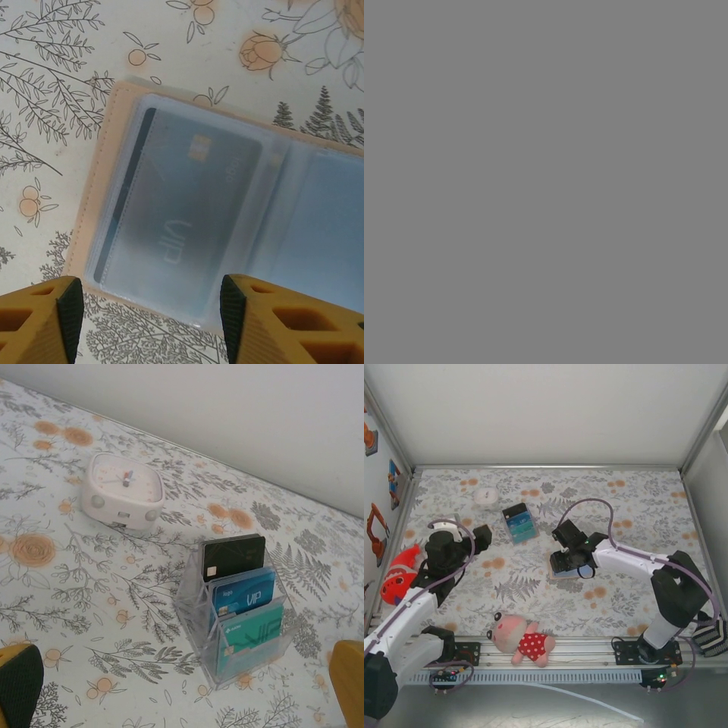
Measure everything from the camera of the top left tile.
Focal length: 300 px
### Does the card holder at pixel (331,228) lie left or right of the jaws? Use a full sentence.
To center on the card holder at pixel (331,228), the arm must translate right.

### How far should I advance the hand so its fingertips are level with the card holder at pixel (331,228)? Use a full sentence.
Depth-wise, along the approach, the card holder at pixel (331,228) lies in front of the fingers by 1.6 in.

